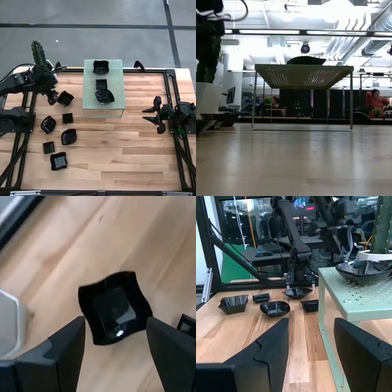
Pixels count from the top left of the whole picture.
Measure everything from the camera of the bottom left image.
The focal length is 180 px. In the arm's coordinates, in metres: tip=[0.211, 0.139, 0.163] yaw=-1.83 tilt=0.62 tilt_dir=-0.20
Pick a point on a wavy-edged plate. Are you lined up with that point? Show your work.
Wavy-edged plate: pixel (115, 307)
Going straight down, the gripper lands at: (115, 336)
Gap right in the picture ≈ 0.000 m
Gap up in the picture ≈ 0.043 m
Picture right, in the arm's axes = (cos(yaw), sin(yaw)) = (cos(-1.83), sin(-1.83)) = (-0.256, -0.967)
Picture up, in the arm's axes = (-sin(yaw), cos(yaw)) = (0.967, -0.256)
Move = gap right * picture right + gap up * picture up = 0.000 * (-0.256, -0.967) + 0.043 * (0.967, -0.256) = (0.042, -0.011) m
Target = tip + move = (0.211, 0.139) + (0.042, -0.011) = (0.253, 0.128) m
Distance to move = sqrt(0.042^2 + (-0.011)^2) = 0.043 m
Lined up (within 0.02 m)? 0.043 >= 0.02, so no
